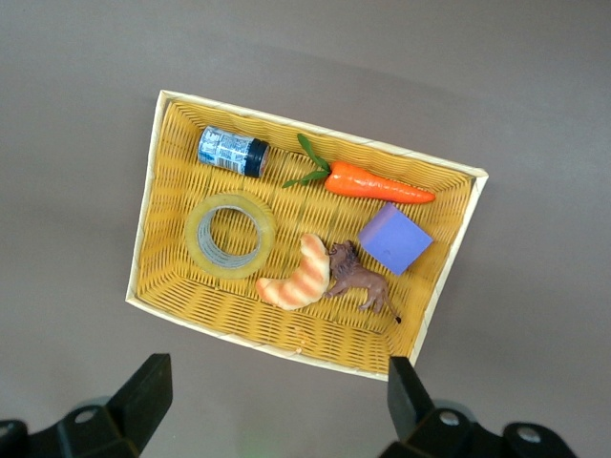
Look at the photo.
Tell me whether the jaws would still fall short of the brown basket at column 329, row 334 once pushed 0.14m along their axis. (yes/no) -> Yes.
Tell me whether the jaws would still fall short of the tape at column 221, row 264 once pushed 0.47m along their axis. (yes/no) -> No.
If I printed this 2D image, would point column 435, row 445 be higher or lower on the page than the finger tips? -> Lower.
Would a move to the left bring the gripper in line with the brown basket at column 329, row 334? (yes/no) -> No.
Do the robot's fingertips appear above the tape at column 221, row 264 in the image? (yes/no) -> No.
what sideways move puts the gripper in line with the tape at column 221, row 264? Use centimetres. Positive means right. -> -9.8
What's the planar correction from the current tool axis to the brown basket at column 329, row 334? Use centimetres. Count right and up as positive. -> (4.4, -12.5)
